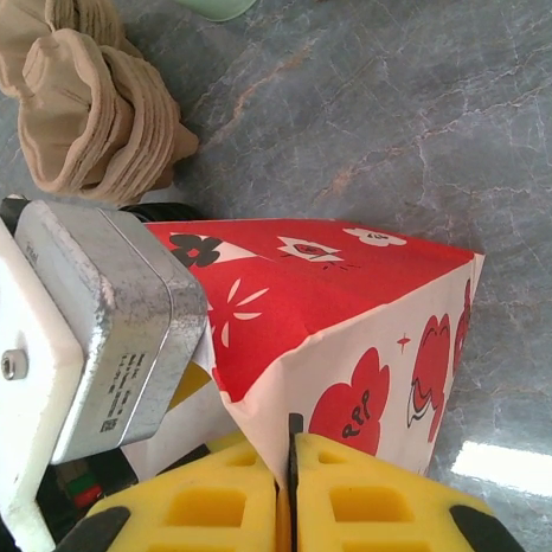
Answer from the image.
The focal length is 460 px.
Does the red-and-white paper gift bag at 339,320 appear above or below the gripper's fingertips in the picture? above
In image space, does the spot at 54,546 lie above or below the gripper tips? below
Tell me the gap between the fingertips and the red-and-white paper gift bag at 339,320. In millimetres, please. 31
